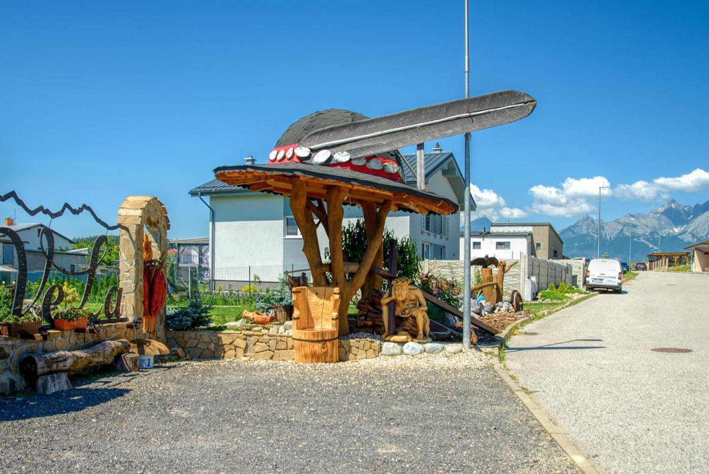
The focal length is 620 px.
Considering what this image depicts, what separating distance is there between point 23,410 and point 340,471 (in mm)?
4022

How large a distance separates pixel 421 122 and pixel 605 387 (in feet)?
18.4

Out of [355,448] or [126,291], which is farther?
[126,291]

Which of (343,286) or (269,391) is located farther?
(343,286)

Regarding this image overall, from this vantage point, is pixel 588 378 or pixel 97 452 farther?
pixel 588 378

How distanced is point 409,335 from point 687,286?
1227 inches

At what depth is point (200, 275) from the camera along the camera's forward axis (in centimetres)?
3056

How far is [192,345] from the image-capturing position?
36.8 ft

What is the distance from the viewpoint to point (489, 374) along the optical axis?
9774 millimetres

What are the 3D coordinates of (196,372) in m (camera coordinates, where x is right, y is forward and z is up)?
(-2.47, 9.53, -2.12)

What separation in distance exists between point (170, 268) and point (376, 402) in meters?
15.5

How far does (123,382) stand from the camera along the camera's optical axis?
28.0ft

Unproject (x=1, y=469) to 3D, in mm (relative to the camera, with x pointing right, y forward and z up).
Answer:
(-2859, 4852, -1878)

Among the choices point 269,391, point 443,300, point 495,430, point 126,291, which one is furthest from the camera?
point 443,300

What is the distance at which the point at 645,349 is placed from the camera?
41.2 ft

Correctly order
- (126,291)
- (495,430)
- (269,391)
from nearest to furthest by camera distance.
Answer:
(495,430) → (269,391) → (126,291)

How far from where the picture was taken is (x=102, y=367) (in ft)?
30.4

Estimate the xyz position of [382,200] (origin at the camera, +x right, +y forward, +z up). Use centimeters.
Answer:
(55, 1249, 72)

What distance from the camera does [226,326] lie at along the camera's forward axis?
1290 centimetres

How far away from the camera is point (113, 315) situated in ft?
34.7

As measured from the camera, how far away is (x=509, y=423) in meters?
6.73

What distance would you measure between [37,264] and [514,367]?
91.8 feet

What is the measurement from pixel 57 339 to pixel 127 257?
2.27 metres
